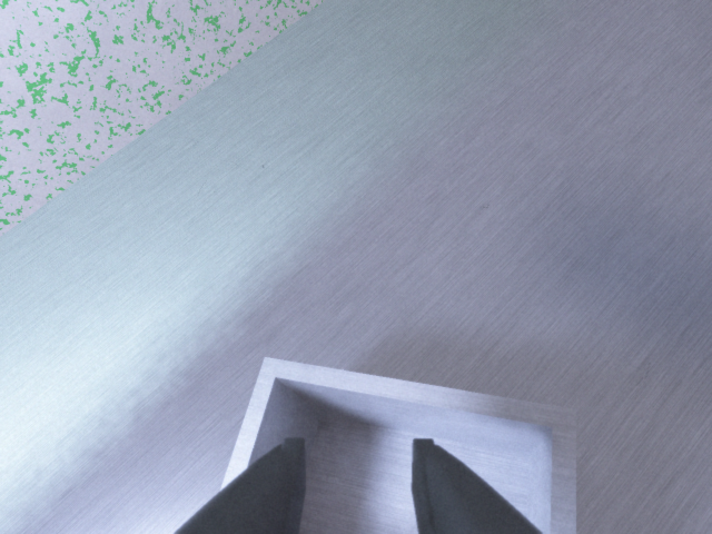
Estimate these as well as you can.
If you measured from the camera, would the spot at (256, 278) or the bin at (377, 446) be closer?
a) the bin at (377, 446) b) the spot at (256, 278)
a
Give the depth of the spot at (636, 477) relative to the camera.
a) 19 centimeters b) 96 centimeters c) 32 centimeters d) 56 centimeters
a
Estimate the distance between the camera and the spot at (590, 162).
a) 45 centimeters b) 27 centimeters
b
